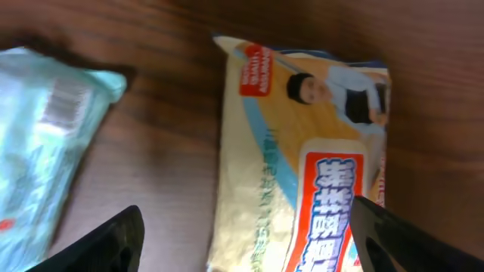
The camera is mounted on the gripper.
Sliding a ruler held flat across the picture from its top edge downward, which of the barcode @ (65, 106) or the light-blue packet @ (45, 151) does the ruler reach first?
The barcode
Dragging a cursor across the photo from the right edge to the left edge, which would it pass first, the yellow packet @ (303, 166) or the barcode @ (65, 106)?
The yellow packet
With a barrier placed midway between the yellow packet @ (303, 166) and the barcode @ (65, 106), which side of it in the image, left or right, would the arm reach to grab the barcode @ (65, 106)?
Left
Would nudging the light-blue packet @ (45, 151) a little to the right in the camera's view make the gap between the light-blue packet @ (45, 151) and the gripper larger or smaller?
Smaller
